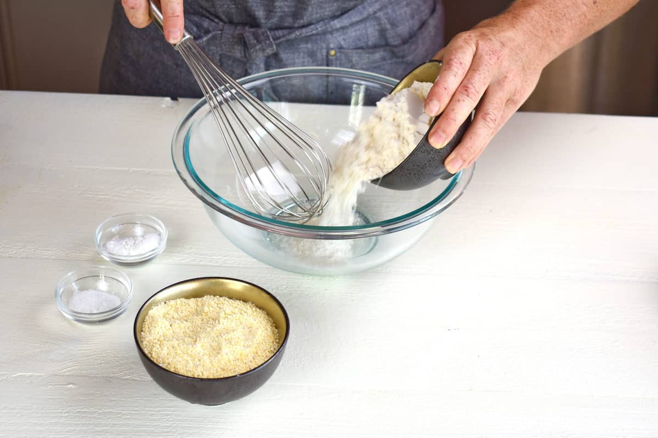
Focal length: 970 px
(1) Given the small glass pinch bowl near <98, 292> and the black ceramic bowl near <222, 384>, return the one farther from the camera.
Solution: The small glass pinch bowl lies farther out.
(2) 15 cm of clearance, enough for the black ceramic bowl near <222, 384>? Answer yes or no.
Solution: yes
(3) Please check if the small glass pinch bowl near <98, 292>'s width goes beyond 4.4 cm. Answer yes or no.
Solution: yes
